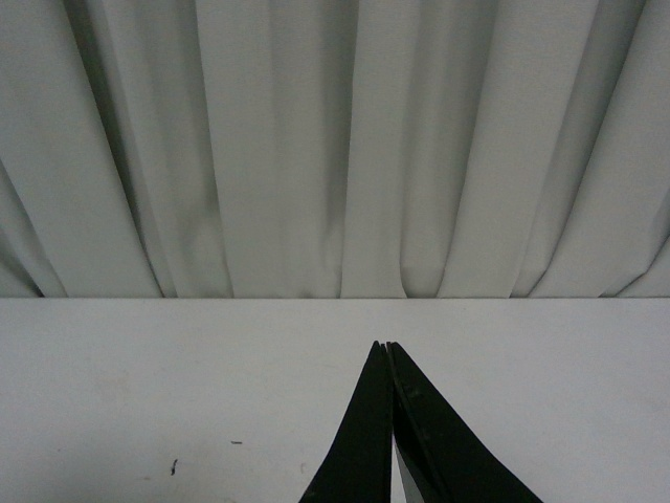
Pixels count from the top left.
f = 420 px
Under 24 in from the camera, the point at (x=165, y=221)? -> Yes.
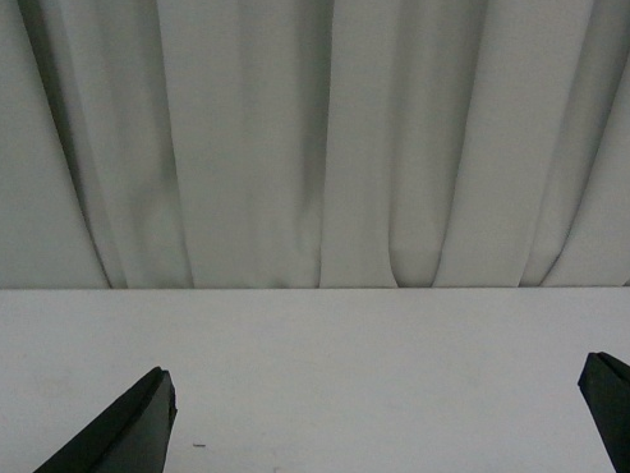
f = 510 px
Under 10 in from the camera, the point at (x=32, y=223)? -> No.
